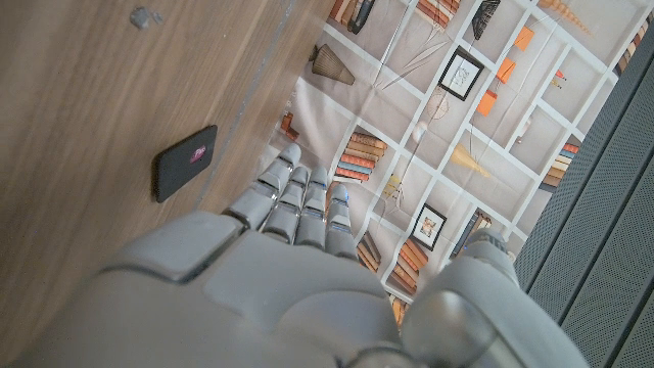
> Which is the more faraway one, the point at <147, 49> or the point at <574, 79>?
It would be the point at <574, 79>.
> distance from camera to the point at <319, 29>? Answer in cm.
Roughly 58.9 cm.
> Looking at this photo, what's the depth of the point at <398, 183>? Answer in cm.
It's roughly 69.5 cm from the lens.
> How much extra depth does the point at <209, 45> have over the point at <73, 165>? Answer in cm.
Just about 7.4 cm.
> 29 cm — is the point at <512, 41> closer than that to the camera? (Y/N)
N
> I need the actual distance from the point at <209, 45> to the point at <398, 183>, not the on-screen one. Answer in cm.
Estimated: 58.2 cm.
